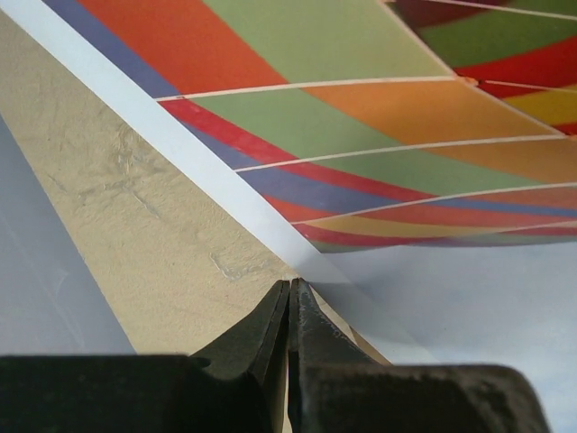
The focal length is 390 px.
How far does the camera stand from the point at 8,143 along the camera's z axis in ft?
0.751

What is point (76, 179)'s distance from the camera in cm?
21.0

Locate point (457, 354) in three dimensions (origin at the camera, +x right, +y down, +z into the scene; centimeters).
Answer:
(6.4, 5.2, 14.1)

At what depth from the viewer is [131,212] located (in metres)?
0.201

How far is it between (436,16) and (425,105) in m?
0.022

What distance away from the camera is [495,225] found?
0.116 metres

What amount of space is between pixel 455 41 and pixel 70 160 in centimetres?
18.9

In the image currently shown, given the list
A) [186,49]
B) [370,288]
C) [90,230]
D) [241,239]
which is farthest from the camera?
[90,230]

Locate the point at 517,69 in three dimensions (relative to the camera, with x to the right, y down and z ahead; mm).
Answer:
(60, -38, 96)

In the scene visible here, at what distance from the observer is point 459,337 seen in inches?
5.44

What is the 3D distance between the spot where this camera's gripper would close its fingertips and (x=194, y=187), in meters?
0.063

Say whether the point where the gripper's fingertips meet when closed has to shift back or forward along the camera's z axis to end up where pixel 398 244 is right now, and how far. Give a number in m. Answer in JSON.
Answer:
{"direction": "back", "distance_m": 0.019}

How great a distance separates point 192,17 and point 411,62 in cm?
6.5

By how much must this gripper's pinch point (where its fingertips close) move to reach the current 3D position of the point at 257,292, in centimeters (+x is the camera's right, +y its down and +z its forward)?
(-1.6, 0.9, 3.5)

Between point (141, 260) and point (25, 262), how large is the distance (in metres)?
0.095

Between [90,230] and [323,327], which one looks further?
[90,230]

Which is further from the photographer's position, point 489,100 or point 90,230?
point 90,230

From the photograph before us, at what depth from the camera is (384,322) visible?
0.145 meters

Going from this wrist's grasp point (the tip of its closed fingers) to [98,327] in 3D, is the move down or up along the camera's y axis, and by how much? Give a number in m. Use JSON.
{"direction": "down", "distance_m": 0.051}

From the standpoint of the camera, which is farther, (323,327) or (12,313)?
(12,313)

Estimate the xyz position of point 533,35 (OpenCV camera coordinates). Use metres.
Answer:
(0.061, -0.045, 0.092)

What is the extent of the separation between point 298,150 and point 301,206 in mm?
20

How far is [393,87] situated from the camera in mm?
108

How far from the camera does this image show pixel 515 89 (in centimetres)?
9.9

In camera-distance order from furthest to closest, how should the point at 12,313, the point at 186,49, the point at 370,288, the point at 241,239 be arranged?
the point at 12,313, the point at 241,239, the point at 370,288, the point at 186,49

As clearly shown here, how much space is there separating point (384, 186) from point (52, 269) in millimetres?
239

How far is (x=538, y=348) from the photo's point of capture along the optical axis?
0.127 meters
